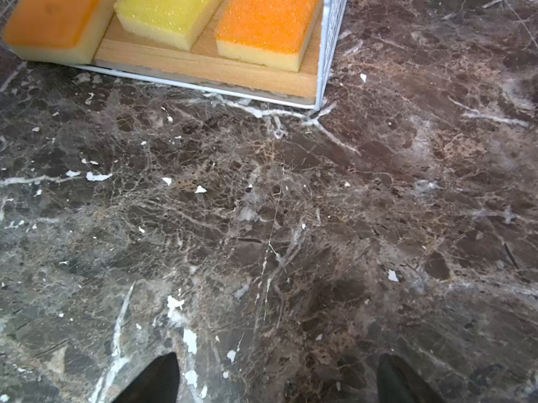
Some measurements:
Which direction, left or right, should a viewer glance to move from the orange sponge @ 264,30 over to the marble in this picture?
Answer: right
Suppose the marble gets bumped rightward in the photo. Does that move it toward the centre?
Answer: no
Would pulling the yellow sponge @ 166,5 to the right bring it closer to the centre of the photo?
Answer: yes
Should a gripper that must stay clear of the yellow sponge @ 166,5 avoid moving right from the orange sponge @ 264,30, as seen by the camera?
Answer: no
